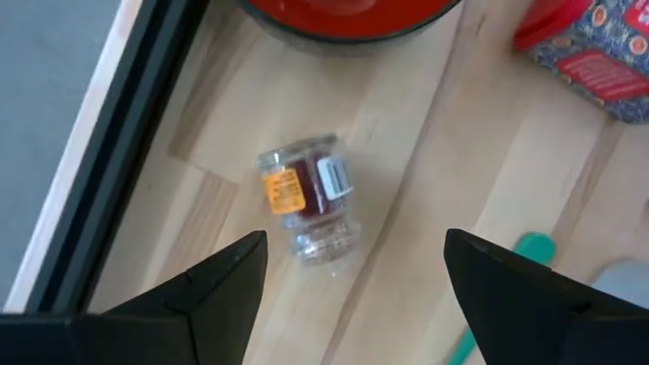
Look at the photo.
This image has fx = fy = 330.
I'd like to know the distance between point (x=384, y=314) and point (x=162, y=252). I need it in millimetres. About 130 mm
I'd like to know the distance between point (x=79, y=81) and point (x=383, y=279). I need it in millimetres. About 201 mm
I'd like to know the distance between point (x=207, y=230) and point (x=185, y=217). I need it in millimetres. About 14 mm
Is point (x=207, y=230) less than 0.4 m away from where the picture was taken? Yes
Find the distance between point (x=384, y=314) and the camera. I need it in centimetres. About 18.8 cm
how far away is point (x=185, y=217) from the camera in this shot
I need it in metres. About 0.181 m
